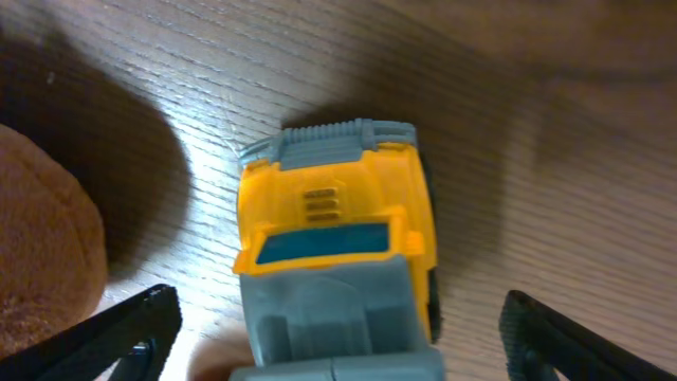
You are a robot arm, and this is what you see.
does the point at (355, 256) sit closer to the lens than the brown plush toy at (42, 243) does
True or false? true
